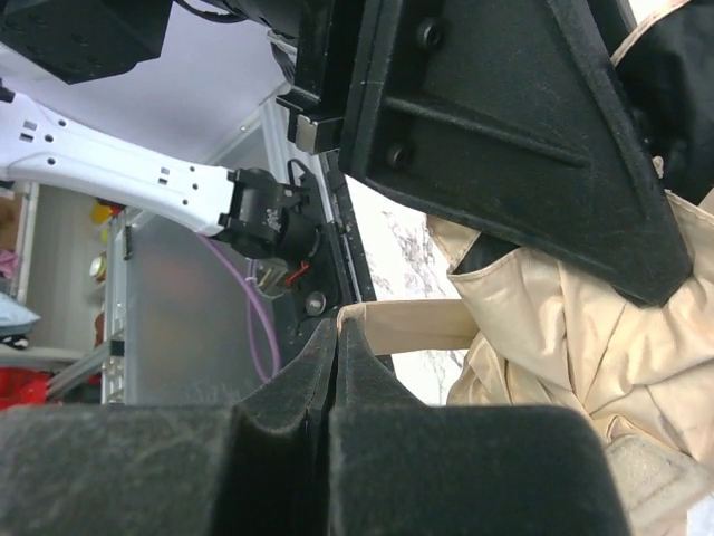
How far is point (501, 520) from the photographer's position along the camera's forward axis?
2.9 cm

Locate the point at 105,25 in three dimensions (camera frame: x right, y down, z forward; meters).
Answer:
(-0.095, -0.091, 0.161)

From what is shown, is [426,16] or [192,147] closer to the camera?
[426,16]

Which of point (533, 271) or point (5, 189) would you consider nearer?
point (533, 271)

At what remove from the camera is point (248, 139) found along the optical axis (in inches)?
28.64

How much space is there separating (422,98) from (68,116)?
0.744m

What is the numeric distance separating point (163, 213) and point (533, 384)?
39.5cm

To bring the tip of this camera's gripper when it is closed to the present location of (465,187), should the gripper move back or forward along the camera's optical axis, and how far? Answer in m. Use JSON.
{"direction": "back", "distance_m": 0.034}

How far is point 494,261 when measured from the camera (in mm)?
116

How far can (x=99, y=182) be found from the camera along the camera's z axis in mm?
378

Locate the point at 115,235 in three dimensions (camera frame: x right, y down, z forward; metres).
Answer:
(-0.527, -0.076, 0.937)

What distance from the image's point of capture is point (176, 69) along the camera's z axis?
2.089ft

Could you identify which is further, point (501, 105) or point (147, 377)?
point (147, 377)

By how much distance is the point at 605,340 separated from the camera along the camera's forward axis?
0.106 metres

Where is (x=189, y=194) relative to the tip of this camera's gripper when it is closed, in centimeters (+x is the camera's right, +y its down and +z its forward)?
(-15.9, -9.2, 27.2)

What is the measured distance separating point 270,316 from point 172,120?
0.380 metres

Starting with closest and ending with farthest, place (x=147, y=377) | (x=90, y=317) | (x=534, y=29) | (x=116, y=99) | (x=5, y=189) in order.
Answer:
(x=534, y=29) → (x=116, y=99) → (x=147, y=377) → (x=5, y=189) → (x=90, y=317)

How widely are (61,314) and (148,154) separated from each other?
2.154 metres

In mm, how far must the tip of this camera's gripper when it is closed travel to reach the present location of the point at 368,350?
38

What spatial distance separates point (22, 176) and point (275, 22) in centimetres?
33.3

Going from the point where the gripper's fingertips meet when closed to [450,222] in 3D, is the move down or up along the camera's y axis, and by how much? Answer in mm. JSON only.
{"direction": "up", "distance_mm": 33}

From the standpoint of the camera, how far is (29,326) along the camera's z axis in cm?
170.7

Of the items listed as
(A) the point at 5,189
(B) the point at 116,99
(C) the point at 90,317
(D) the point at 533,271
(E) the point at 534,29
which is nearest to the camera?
(E) the point at 534,29

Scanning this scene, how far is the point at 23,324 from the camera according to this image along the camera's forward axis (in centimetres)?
169.0

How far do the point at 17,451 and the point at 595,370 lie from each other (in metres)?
0.114

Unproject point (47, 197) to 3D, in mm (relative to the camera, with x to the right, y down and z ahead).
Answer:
(-1701, -398, 2356)

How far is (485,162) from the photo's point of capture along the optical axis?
0.109m
